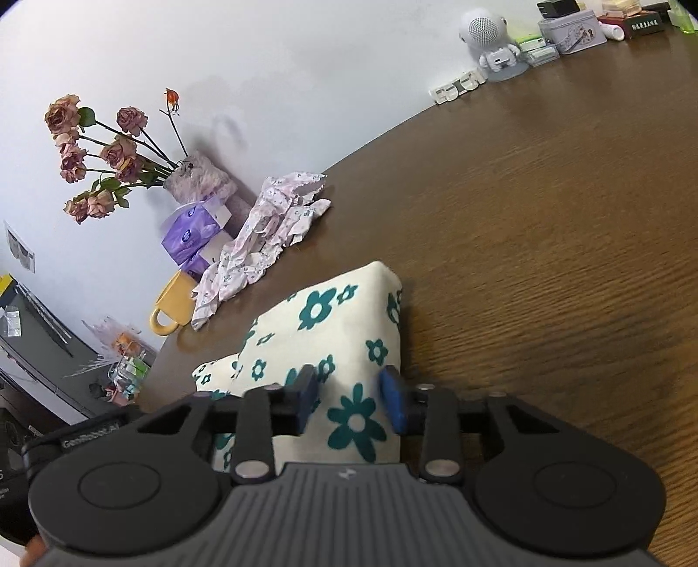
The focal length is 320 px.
Distance (the surface at 462,161, the surface at 146,318) - 163 centimeters
point-to-point distance the surface at 586,507–the surface at 557,312 - 13 centimeters
depth at the surface at 146,318 - 143 centimeters
